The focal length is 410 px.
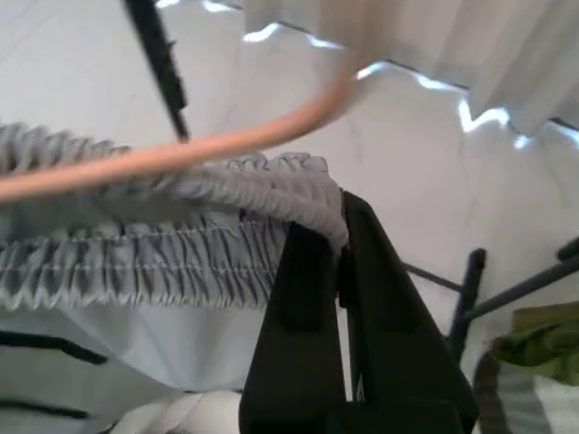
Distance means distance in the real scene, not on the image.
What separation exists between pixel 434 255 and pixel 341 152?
0.416 metres

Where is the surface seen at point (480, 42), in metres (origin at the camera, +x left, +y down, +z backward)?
(-0.575, -0.525, -1.232)

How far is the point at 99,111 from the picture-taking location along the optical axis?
52.93 inches

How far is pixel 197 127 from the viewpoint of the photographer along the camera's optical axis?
132.1 centimetres

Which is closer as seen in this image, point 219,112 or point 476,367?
point 476,367

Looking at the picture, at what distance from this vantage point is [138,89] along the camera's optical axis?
54.49 inches

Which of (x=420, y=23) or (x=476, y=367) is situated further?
(x=420, y=23)

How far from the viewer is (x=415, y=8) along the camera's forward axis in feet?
4.043

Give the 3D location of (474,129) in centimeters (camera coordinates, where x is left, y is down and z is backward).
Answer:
(-60.2, -28.7, -134.1)

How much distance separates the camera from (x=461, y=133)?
133.5 cm

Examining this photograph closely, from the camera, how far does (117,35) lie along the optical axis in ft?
4.852

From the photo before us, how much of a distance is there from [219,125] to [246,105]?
116 mm

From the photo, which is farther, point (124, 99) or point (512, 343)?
point (124, 99)

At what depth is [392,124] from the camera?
52.81 inches

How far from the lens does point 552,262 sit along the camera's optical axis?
1.155m

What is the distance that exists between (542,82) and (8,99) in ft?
5.459

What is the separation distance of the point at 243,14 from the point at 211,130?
437mm

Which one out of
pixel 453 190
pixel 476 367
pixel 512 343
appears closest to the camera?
pixel 512 343

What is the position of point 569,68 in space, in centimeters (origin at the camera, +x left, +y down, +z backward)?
(-76.5, -40.7, -111.0)

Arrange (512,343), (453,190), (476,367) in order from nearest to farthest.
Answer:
(512,343), (476,367), (453,190)

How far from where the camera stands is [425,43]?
1.320 m

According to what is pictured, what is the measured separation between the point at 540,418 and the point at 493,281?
45.5cm

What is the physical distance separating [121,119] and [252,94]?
428 mm
